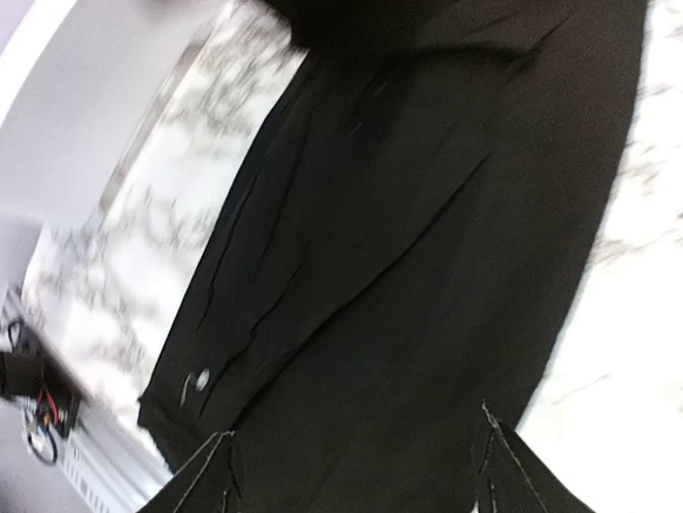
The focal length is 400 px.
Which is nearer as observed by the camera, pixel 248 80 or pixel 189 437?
pixel 189 437

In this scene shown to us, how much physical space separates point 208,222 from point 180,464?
203 millimetres

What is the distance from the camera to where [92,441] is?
339 mm

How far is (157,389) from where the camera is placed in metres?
0.30

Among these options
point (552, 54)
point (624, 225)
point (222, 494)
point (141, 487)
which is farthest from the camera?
point (141, 487)

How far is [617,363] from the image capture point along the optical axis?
0.19 m

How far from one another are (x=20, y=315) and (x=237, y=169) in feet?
1.44

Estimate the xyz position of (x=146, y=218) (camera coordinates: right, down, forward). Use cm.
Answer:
(-19.6, -3.7, 37.3)

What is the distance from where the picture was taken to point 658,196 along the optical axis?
19.5 centimetres

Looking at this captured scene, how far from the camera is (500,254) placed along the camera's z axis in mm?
222

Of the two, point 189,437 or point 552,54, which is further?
point 189,437

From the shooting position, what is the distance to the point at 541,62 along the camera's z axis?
9.33 inches

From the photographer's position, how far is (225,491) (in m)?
0.08

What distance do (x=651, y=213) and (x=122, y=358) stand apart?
0.44m

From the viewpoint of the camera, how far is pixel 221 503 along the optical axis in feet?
0.26

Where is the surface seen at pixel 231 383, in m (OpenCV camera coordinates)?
(-0.079, 0.091, 0.274)

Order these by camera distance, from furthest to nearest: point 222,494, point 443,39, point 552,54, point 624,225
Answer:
point 443,39
point 552,54
point 624,225
point 222,494

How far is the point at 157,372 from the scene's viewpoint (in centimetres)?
30.9

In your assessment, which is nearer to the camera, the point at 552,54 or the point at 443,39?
the point at 552,54

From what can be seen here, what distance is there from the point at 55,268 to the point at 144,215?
0.20 m

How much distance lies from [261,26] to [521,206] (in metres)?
0.33

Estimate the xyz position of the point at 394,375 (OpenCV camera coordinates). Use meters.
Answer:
(0.031, 0.069, 0.228)

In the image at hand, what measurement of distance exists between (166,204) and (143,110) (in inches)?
4.94
